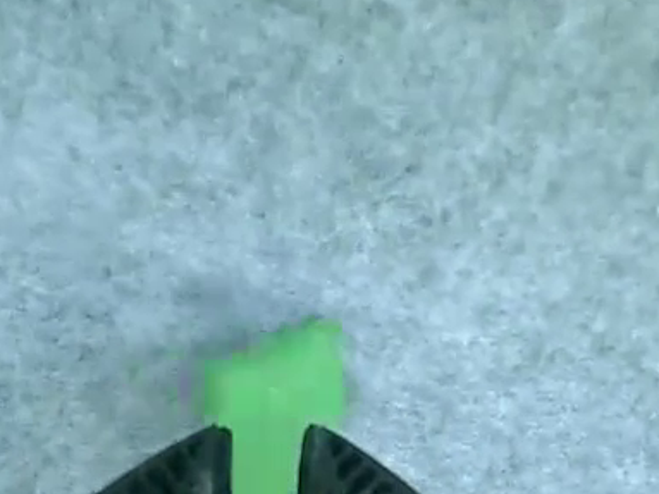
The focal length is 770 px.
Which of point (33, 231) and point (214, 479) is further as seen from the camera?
point (33, 231)

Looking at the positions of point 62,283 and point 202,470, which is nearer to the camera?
point 202,470

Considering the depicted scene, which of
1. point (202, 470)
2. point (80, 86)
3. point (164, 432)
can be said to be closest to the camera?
point (202, 470)

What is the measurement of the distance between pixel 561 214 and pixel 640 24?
38 mm

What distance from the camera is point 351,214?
0.162 metres

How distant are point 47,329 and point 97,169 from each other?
0.125 ft

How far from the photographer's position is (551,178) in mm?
162

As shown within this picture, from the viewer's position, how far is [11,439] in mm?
174

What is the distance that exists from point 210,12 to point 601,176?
0.084 metres

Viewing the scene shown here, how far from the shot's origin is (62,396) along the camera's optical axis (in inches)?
6.75

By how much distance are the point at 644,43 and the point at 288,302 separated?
86 millimetres

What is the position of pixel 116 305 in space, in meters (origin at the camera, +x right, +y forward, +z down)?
(-0.046, 0.165, 0.013)

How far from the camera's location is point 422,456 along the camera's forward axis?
0.595ft

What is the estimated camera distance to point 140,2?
0.483 feet

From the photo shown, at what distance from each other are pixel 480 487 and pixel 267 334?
0.212 feet

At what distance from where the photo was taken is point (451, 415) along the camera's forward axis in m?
0.178

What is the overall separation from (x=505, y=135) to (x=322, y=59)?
39mm

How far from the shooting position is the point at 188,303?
166mm

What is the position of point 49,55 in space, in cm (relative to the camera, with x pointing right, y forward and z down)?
(-5.4, 14.9, -3.6)

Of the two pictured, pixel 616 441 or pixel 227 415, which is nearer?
pixel 227 415

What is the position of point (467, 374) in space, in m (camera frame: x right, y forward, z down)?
(0.031, 0.175, 0.029)

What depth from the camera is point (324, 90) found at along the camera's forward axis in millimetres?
154

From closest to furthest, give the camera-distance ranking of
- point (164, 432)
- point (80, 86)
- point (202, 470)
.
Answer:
point (202, 470) < point (80, 86) < point (164, 432)
